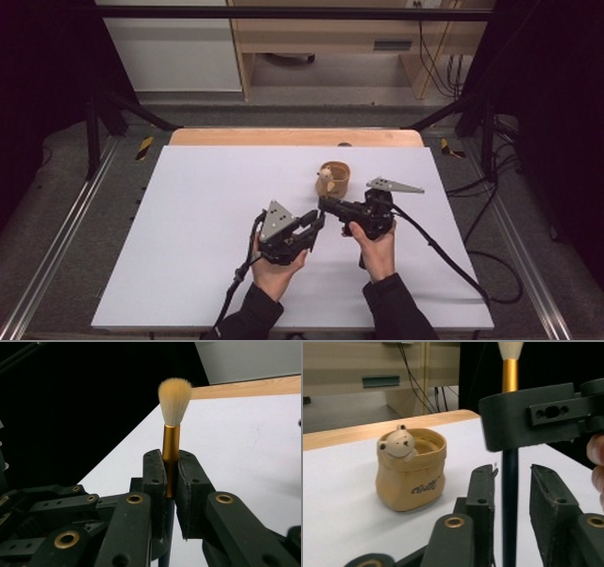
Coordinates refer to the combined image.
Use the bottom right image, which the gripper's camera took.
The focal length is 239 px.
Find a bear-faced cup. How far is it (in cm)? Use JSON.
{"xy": [410, 470], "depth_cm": 25.4}
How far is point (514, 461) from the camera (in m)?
0.093
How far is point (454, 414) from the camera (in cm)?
59.7
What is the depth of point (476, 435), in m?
0.484
